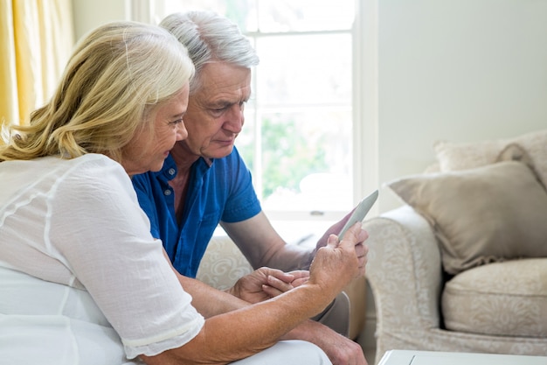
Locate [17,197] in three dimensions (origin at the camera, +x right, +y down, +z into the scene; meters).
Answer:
(-0.39, 0.02, 1.16)

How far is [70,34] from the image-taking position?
12.0ft

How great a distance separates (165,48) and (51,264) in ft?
1.42

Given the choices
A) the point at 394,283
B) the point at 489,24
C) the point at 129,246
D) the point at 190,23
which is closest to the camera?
the point at 129,246

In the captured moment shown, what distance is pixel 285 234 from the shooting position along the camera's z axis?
363 cm

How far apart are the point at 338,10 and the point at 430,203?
1378 mm

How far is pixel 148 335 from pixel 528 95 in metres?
2.70

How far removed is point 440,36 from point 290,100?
0.81m

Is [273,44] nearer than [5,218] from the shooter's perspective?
No

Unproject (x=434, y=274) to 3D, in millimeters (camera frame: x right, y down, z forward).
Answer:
(559, 318, 2633)

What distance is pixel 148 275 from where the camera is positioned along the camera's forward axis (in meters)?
1.14

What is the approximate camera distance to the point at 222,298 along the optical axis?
1.56 meters

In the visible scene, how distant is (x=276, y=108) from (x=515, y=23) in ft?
3.98

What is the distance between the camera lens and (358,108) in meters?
3.69

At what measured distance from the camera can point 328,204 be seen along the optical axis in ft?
12.6

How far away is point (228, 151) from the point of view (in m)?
1.77

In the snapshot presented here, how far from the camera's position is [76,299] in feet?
3.84

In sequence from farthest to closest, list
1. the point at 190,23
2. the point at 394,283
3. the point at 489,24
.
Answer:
the point at 489,24 → the point at 394,283 → the point at 190,23

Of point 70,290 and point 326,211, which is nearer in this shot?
point 70,290

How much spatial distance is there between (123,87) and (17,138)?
234mm

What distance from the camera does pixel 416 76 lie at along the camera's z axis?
11.5ft

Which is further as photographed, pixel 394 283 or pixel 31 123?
pixel 394 283

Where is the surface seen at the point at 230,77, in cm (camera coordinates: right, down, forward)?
(-10, -24, 171)
